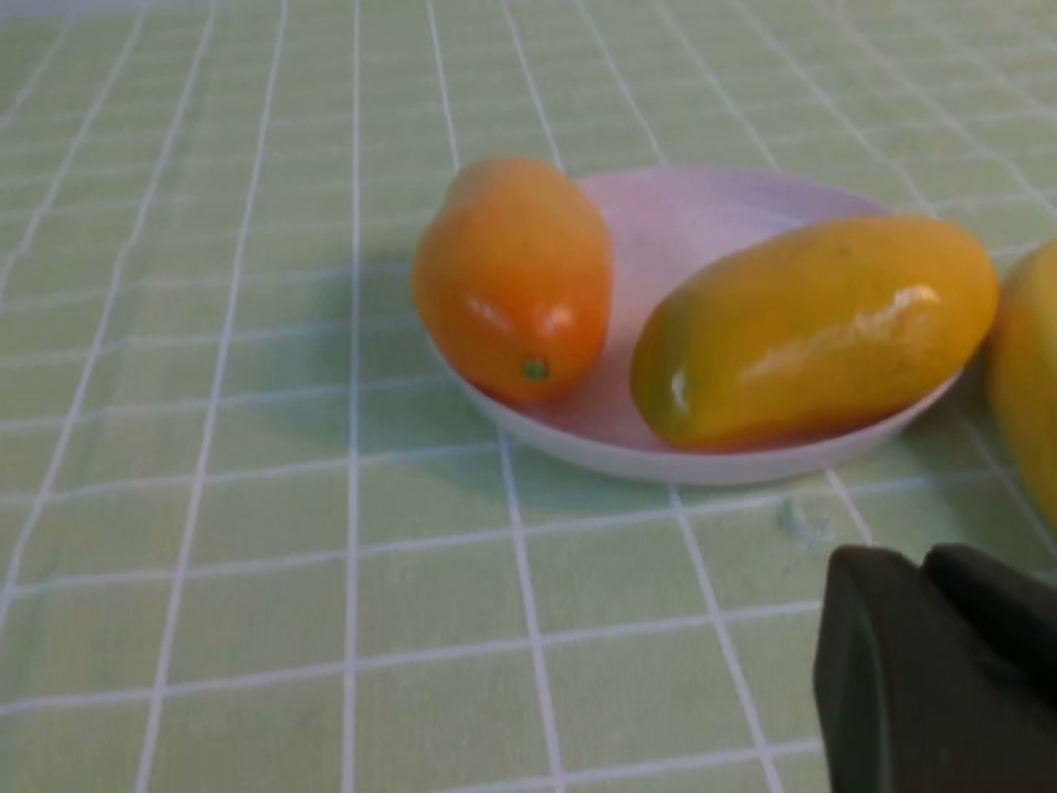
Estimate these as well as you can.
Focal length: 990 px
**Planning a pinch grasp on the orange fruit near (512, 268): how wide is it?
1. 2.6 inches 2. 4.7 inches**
1. 2.6 inches

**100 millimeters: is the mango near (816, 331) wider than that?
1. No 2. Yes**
1. No

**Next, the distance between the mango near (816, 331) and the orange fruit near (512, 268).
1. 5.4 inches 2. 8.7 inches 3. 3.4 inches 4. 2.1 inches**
3. 3.4 inches

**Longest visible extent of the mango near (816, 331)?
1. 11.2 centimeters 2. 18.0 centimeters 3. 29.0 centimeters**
1. 11.2 centimeters

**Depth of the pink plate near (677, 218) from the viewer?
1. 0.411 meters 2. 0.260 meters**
1. 0.411 meters

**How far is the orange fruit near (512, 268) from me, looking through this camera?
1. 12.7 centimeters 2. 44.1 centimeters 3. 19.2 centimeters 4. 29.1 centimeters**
4. 29.1 centimeters

